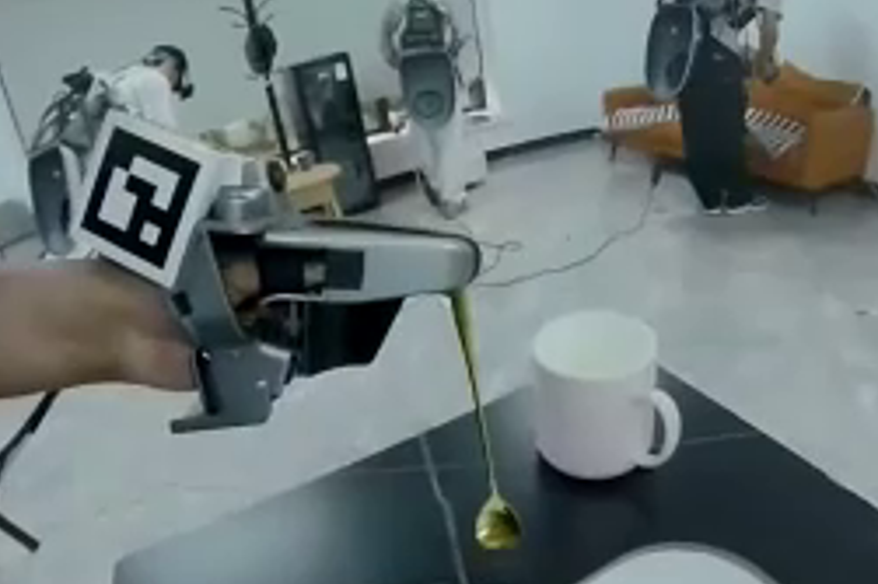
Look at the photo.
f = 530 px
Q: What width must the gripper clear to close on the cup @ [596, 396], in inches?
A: About 3.2 in.
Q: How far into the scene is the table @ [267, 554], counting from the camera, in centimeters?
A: About 33.7 cm.
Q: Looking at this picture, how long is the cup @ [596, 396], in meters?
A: About 0.115 m.
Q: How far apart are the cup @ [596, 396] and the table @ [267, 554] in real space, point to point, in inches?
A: About 9.6 in.
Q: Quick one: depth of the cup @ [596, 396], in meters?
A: About 0.317 m.
